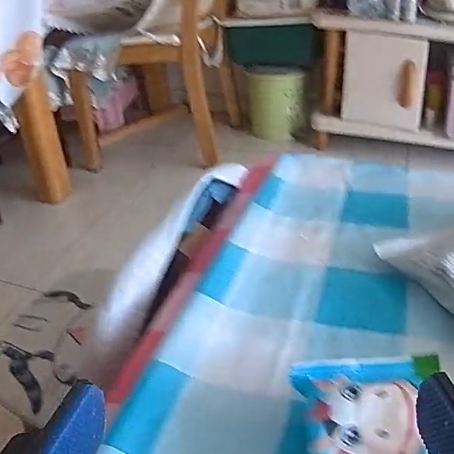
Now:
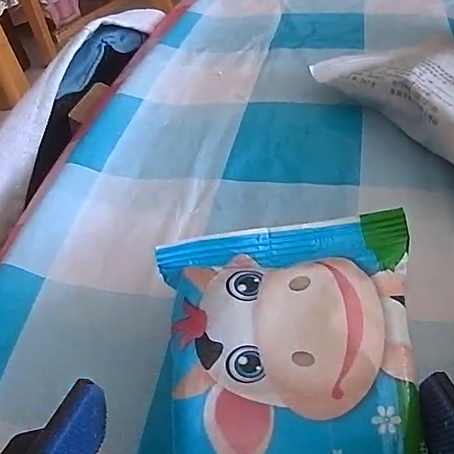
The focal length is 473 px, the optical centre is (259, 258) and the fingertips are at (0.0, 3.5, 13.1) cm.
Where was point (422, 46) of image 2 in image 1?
[451, 231]
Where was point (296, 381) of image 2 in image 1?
[379, 445]
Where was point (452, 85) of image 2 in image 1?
out of view
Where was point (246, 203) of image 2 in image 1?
[330, 340]
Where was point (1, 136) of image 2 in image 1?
[133, 258]
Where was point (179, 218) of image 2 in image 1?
[285, 346]
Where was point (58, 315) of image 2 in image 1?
[201, 400]
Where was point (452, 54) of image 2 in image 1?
out of view
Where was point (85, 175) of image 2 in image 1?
[211, 304]
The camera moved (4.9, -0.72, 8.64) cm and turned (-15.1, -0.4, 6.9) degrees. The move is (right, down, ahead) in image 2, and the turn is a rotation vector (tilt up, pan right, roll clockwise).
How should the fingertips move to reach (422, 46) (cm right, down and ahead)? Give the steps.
Match in image 1: (451, 231)
Lens distortion: too large to triangulate
Estimated depth ≈ 24.0 cm
Right of the camera ≈ 9.3 cm
Down from the camera ≈ -12.1 cm
Offset = (right, down, depth) - fingertips = (9.3, -12.1, 24.0) - (0.0, 3.5, 13.1) = (9.3, -15.6, 10.9) cm
Between the fingers? no
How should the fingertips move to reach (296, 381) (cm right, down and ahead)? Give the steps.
Match in image 1: (379, 445)
Lens distortion: too large to triangulate
Estimated depth ≈ 10.9 cm
Right of the camera = (x - centre x) · depth / focal length = (296 - 259) · 10.9 / 473 = 0.9 cm
Down from the camera = (y - centre y) · depth / focal length = (381 - 258) · 10.9 / 473 = 2.8 cm
Offset = (right, down, depth) - fingertips = (0.9, 2.8, 10.9) - (0.0, 3.5, 13.1) = (0.9, -0.7, -2.2) cm
Between the fingers? maybe
